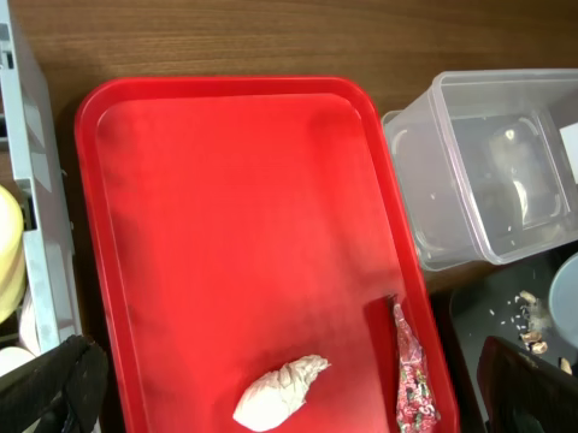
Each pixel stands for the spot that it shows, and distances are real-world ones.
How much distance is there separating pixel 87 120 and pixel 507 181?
49.8 centimetres

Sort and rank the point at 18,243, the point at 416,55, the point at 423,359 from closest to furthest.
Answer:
the point at 18,243
the point at 423,359
the point at 416,55

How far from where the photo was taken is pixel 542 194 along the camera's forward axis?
54.1 cm

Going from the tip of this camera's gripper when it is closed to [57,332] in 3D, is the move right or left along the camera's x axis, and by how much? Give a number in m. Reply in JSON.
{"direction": "left", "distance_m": 0.120}

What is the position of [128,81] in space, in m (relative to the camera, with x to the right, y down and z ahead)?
(-0.137, -0.115, 0.333)

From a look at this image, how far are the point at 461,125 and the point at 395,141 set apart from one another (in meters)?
0.135

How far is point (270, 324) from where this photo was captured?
1.147ft

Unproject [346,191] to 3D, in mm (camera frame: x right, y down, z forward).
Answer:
(60, -26, 412)

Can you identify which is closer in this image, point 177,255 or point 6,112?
point 6,112

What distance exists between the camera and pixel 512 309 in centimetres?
46.8

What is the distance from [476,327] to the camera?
43.9 centimetres

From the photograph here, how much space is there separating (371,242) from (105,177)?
0.856 feet

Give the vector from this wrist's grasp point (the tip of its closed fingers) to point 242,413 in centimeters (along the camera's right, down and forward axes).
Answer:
(-3.7, 12.1, 21.1)

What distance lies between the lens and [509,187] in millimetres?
516

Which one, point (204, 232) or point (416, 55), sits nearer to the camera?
point (204, 232)

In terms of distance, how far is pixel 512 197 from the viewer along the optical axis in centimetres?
51.3

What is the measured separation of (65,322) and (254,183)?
0.655ft

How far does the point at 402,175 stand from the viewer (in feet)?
1.409

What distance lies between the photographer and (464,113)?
0.494m

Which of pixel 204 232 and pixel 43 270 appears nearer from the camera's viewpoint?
pixel 43 270

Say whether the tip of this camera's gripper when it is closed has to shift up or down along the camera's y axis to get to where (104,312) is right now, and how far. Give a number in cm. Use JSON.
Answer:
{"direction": "down", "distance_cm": 3.9}

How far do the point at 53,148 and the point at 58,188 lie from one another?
0.105 ft

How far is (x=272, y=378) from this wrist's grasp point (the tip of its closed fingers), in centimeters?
24.3

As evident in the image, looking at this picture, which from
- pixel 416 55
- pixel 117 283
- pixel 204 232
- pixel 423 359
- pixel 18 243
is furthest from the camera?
pixel 416 55

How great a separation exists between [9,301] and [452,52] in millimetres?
567

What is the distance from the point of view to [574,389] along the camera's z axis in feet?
0.214

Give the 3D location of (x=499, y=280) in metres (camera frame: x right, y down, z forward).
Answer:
(0.255, 0.078, 0.469)
